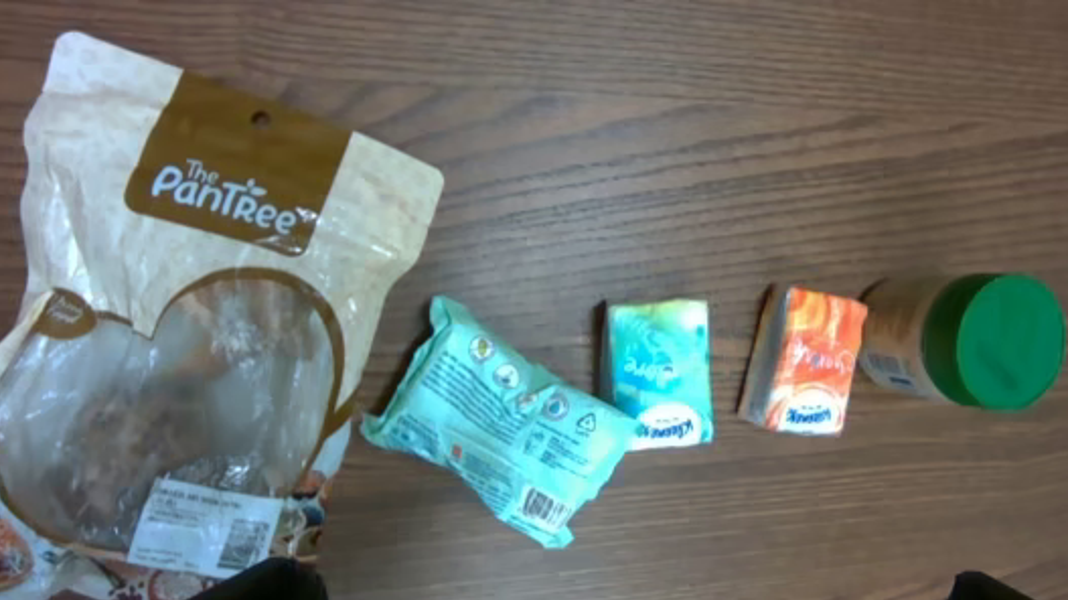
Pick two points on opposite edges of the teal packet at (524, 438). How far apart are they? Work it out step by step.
Actual size ≈ 10.9 cm
Edges: (408, 369), (602, 485)
Size in the image = sqrt((602 - 408)^2 + (485 - 369)^2) = 226 px
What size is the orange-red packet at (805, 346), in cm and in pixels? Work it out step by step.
Actual size ≈ 7.4 cm
Edges: (787, 431), (818, 292)
Size in the image = sqrt((818 - 787)^2 + (431 - 292)^2) = 142 px
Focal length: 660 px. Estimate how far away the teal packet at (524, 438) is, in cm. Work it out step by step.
Distance from the camera = focal length * actual size / size in the image = 660 * 10.9 / 226 = 31.8 cm
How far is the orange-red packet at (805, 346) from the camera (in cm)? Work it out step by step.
Distance from the camera = focal length * actual size / size in the image = 660 * 7.4 / 142 = 34.4 cm
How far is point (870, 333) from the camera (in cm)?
35.9
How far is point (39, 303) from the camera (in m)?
0.268
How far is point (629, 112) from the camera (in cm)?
33.6
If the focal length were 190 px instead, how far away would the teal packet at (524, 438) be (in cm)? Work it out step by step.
Distance from the camera = focal length * actual size / size in the image = 190 * 10.9 / 226 = 9.2 cm
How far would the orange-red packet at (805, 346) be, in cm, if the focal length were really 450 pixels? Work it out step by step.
Distance from the camera = focal length * actual size / size in the image = 450 * 7.4 / 142 = 23.5 cm
